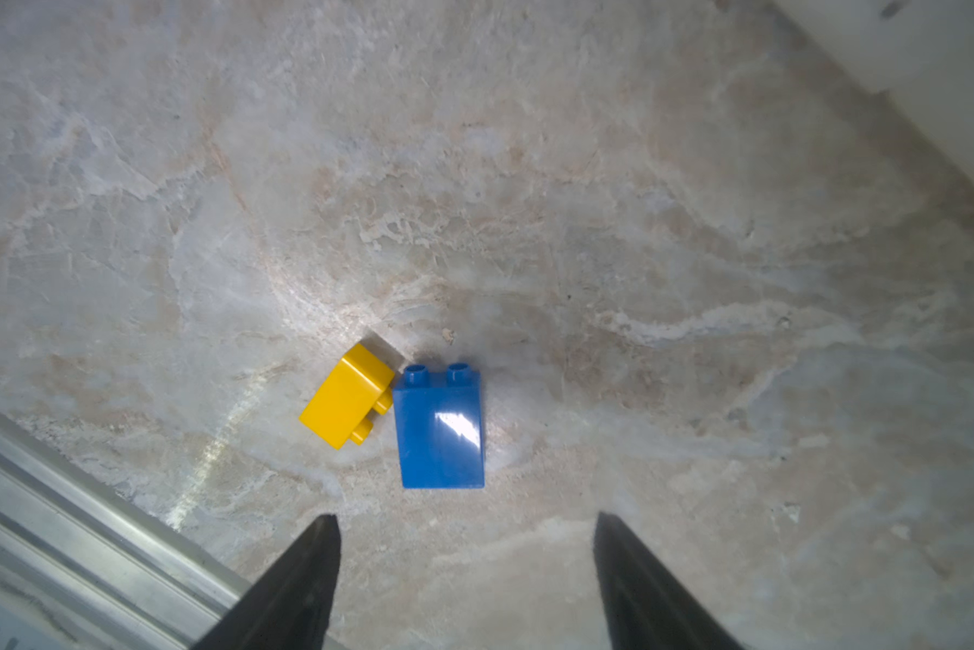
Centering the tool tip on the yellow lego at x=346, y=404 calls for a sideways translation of 1.7 inches to the left.
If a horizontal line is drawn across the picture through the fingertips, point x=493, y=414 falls above it.
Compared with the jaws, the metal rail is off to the left.
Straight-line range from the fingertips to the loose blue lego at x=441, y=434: 1.7 inches.
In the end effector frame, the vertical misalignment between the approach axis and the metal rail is 3.2 inches down.
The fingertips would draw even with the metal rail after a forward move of 2.2 inches.
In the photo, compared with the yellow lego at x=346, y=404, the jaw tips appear lower.
